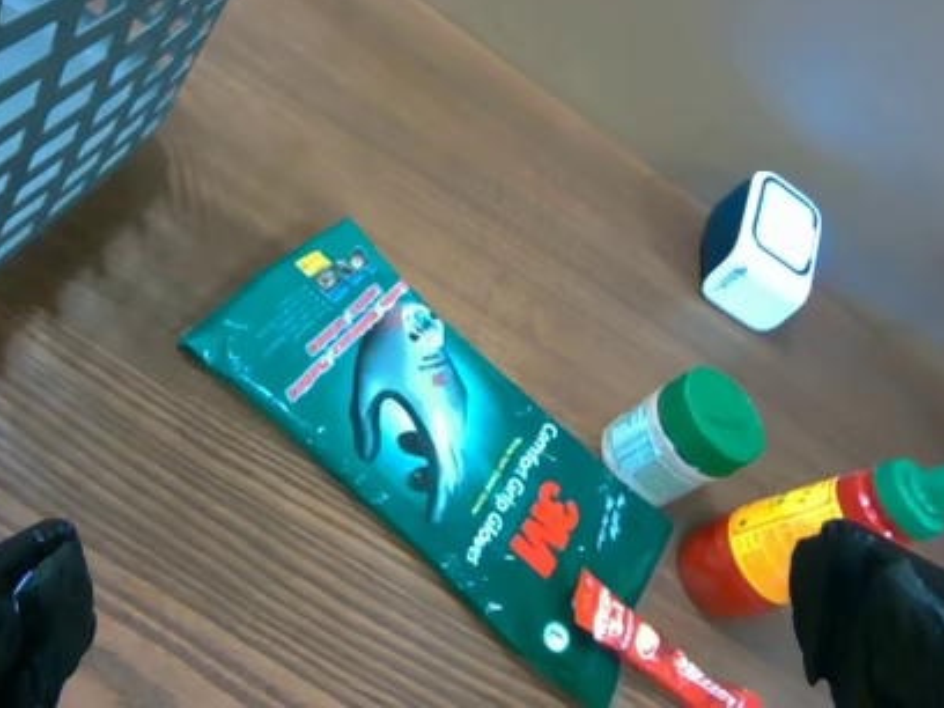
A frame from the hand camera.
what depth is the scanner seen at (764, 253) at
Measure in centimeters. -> 66.7 cm
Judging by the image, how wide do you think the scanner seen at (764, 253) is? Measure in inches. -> 4.3 in
